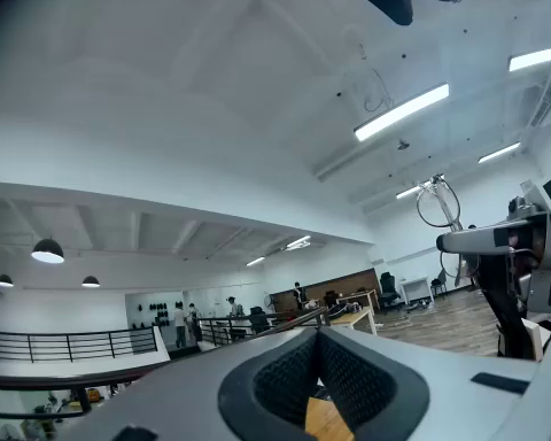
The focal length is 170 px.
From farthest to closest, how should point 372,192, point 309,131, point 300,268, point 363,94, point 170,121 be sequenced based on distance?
1. point 300,268
2. point 372,192
3. point 309,131
4. point 363,94
5. point 170,121

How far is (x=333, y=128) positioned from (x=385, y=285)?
4.216m

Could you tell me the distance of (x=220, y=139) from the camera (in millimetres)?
1626

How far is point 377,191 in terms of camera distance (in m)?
3.699

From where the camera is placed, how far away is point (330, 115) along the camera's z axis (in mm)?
2024

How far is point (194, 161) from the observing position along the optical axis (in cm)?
134.6

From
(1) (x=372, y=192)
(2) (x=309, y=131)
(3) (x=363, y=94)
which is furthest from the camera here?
(1) (x=372, y=192)

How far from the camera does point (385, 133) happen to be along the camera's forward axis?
2175 millimetres

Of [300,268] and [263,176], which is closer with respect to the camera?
[263,176]

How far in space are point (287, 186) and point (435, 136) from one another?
9.366 feet

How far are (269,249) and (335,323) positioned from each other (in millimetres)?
3516

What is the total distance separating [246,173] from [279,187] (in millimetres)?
483

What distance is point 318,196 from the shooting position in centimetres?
271.3

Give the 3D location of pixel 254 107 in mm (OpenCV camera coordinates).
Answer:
(-273, -1262, 1843)

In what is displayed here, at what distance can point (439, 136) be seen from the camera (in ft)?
7.118

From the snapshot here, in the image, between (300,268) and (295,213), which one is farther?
(300,268)

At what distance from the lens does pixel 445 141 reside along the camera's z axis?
225.3cm

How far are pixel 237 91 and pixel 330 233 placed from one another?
218.6 cm

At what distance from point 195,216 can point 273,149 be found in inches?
56.35

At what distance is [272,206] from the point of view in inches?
74.14

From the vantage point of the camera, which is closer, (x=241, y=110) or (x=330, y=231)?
(x=241, y=110)

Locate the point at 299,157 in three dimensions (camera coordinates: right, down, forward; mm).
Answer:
(343, -981, 2663)

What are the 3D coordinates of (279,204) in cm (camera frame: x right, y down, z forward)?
(4.3, -17.6, 198.2)
